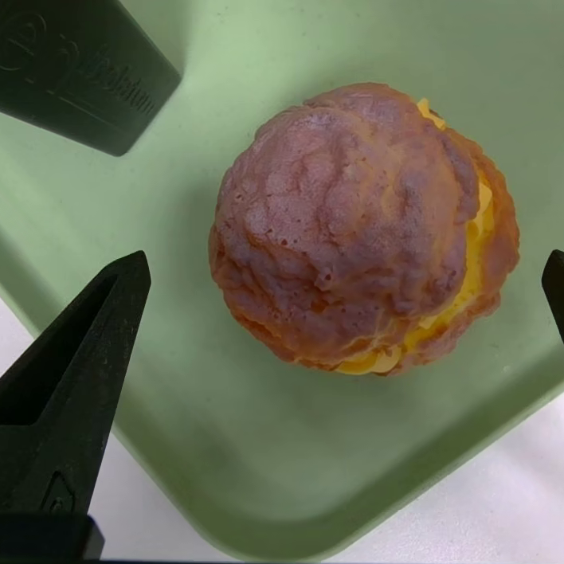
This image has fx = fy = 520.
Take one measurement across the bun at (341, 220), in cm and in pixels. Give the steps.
True size ≈ 6.9 cm
Edge pixels: (250, 144), (467, 326)
Size in the image = √((467 - 250)² + (326 - 144)²) = 283 px
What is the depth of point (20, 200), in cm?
16.5
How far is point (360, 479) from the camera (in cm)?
17.1
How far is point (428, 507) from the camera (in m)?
0.172
